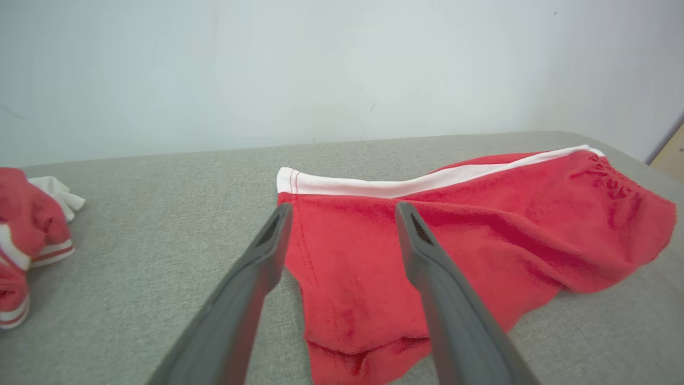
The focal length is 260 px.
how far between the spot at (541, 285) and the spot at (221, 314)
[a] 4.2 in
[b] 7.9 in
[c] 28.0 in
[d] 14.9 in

[b] 7.9 in

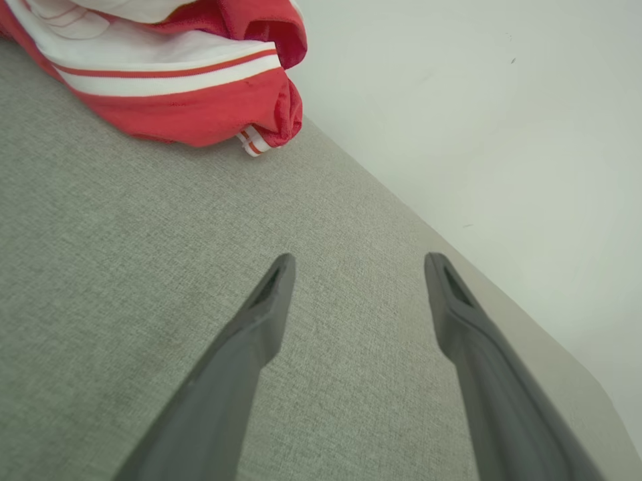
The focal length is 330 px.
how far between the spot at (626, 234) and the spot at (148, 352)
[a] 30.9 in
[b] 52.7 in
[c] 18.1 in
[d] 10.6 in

[a] 30.9 in

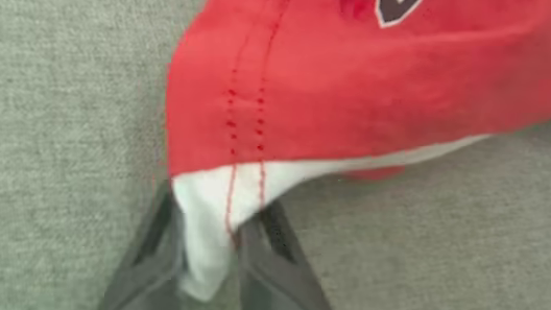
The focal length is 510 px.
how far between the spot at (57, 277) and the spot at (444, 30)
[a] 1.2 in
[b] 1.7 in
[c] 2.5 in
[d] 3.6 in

[d] 3.6 in

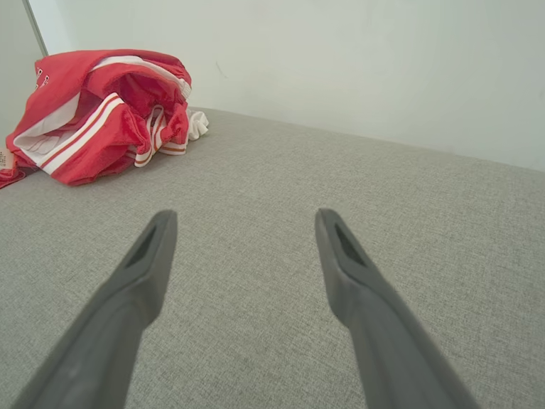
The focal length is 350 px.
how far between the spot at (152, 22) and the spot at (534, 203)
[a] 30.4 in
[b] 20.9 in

[a] 30.4 in

